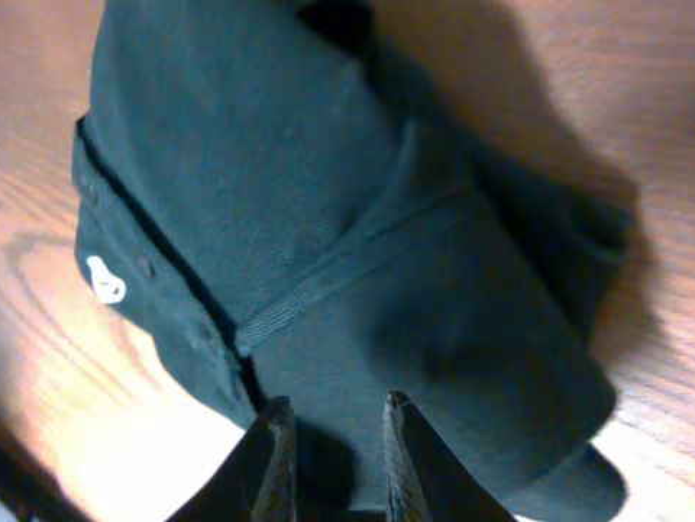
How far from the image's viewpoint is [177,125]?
13.6cm

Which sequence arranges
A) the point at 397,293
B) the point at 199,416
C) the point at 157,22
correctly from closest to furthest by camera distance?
the point at 397,293 → the point at 157,22 → the point at 199,416

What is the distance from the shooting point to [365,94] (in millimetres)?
121

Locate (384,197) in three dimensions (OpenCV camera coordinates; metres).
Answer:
(0.009, -0.016, 0.117)

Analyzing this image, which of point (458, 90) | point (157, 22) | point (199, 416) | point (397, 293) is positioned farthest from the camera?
point (199, 416)

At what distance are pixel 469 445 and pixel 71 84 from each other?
10.82 inches

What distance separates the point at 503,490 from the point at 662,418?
73mm

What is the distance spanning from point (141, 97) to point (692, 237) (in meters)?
0.17

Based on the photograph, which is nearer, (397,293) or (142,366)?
(397,293)

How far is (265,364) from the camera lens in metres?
0.13

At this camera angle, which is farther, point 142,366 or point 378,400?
point 142,366

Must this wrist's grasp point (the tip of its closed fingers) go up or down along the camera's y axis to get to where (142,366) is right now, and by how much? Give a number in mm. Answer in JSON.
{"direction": "down", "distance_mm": 27}

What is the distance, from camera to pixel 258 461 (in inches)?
2.66

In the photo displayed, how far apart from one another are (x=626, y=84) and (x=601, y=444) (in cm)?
11.6

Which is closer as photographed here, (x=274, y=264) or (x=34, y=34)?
(x=274, y=264)

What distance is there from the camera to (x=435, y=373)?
0.11 meters

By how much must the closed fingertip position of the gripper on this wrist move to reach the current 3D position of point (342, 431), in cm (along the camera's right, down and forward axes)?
(0.1, 0.9, 2.6)

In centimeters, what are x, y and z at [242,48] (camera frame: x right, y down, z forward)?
(-2.9, -5.8, 12.8)

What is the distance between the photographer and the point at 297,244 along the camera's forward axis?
0.12m

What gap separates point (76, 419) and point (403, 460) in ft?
1.05

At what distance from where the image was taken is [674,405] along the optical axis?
5.85 inches

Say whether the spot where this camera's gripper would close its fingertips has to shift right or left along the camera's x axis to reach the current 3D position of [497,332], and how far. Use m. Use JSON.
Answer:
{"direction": "right", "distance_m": 0.039}

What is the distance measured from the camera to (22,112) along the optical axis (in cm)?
28.5

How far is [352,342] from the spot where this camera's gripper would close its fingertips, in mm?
26

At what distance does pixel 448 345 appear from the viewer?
0.373ft

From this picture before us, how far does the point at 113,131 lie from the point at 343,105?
0.08 meters

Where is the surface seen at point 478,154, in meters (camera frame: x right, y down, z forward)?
(0.042, -0.034, 0.153)
